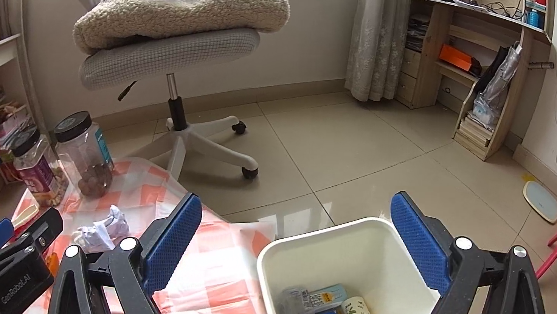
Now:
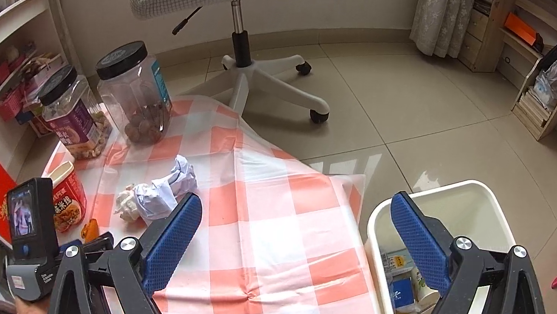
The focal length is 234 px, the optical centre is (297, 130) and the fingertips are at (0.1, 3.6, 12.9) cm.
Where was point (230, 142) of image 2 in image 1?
[154, 197]
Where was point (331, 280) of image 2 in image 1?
[224, 304]
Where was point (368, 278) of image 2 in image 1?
[256, 304]
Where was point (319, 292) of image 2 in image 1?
[214, 313]
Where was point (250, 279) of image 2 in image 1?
[163, 300]
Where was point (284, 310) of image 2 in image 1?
out of view
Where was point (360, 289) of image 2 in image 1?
[248, 312]
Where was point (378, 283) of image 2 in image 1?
[265, 309]
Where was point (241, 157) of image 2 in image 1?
[161, 208]
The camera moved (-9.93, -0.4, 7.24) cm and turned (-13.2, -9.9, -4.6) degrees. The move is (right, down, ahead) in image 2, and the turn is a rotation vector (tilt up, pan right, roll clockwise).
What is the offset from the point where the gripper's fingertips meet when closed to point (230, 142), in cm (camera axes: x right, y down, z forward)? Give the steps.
Match in image 1: (154, 197)
Lens distortion: too large to triangulate
Estimated depth ≈ 34.1 cm
Right of the camera ≈ -10.1 cm
Down from the camera ≈ 1.8 cm
From the fingertips = (right, down, depth) - fingertips = (-10.1, 1.8, 34.1) - (0.1, 3.6, 12.9) = (-10.2, -1.8, 21.2) cm
Between the fingers? no
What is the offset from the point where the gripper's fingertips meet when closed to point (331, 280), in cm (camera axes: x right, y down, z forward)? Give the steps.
Match in image 1: (224, 304)
Lens distortion: too large to triangulate
Estimated depth ≈ 20.9 cm
Right of the camera ≈ 3.5 cm
Down from the camera ≈ 15.9 cm
From the fingertips = (right, down, depth) - fingertips = (3.5, 15.9, 20.9) - (0.1, 3.6, 12.9) = (3.4, 12.3, 8.0) cm
Between the fingers? no
